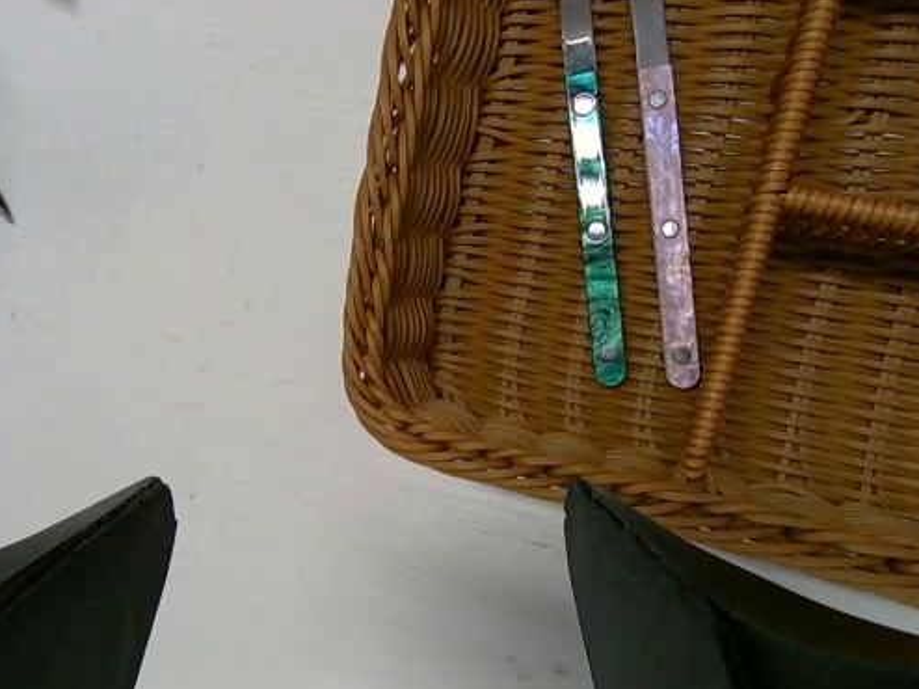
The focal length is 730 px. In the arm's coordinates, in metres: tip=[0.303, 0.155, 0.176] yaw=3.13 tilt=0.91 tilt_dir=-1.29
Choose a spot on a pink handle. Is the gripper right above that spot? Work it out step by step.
Pink handle: at (668, 235)
Going straight down, the gripper lands at: (487, 454)
Gap right in the picture ≈ 0.057 m
Gap up in the picture ≈ 0.079 m
Picture right, in the arm's axes = (cos(yaw), sin(yaw)) = (cos(3.13), sin(3.13)) = (-1.000, 0.012)
Picture up, in the arm's axes = (-sin(yaw), cos(yaw)) = (-0.012, -1.000)
Move = gap right × picture right + gap up × picture up = 0.057 × (-1.000, 0.012) + 0.079 × (-0.012, -1.000) = (-0.058, -0.078) m
New position = tip + move = (0.303, 0.155) + (-0.058, -0.078) = (0.245, 0.077) m
Length of the move = √((-0.058)² + (-0.078)²) = 0.097 m
Lined up (within 0.02 m)? 0.097 ≥ 0.02, so no
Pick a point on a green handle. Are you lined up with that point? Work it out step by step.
Green handle: at (598, 235)
Going straight down, the gripper lands at: (487, 454)
Gap right in the picture ≈ 0.032 m
Gap up in the picture ≈ 0.079 m
Picture right, in the arm's axes = (cos(yaw), sin(yaw)) = (cos(3.13), sin(3.13)) = (-1.000, 0.012)
Picture up, in the arm's axes = (-sin(yaw), cos(yaw)) = (-0.012, -1.000)
Move = gap right × picture right + gap up × picture up = 0.032 × (-1.000, 0.012) + 0.079 × (-0.012, -1.000) = (-0.033, -0.079) m
New position = tip + move = (0.303, 0.155) + (-0.033, -0.079) = (0.270, 0.076) m
Length of the move = √((-0.033)² + (-0.079)²) = 0.086 m
Lined up (within 0.02 m)? 0.086 ≥ 0.02, so no
